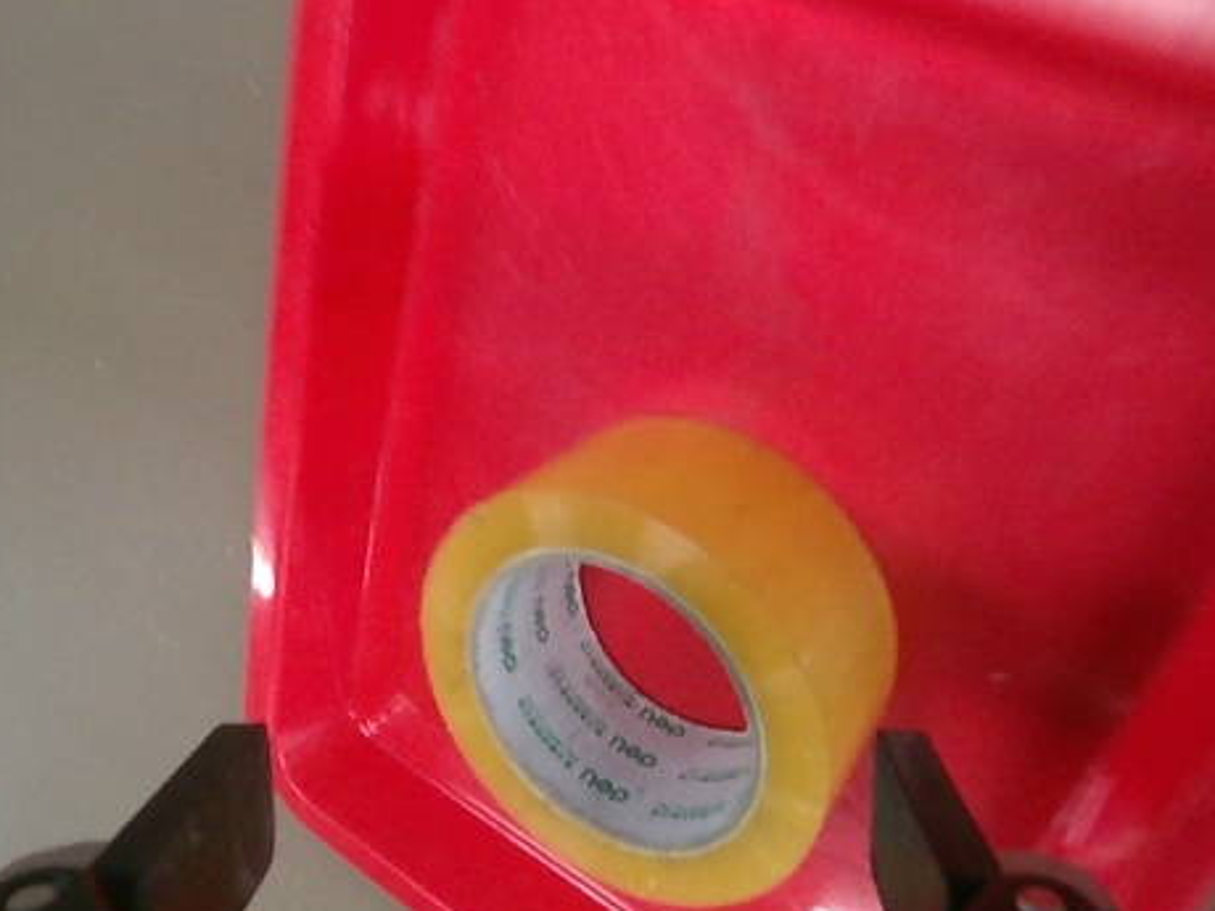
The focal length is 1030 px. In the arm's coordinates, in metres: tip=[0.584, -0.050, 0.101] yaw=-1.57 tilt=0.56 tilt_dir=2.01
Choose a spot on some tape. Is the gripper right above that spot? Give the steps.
Tape: at (659, 656)
Where the gripper would land: (754, 563)
Gap right in the image: about -0.045 m
Gap up in the image: about -0.062 m
Image right, in the arm's axes = (cos(yaw), sin(yaw)) = (cos(-1.57), sin(-1.57)) = (0.001, -1.000)
Image up, in the arm's axes = (-sin(yaw), cos(yaw)) = (1.000, 0.001)
Move = gap right * image right + gap up * image up = -0.045 * (0.001, -1.000) + (-0.062) * (1.000, 0.001) = (-0.062, 0.045) m
Goal = tip + move = (0.584, -0.050) + (-0.062, 0.045) = (0.522, -0.005) m
Distance to move = sqrt((-0.062)^2 + 0.045^2) = 0.077 m
Lined up (within 0.02 m)? 0.077 >= 0.02, so no
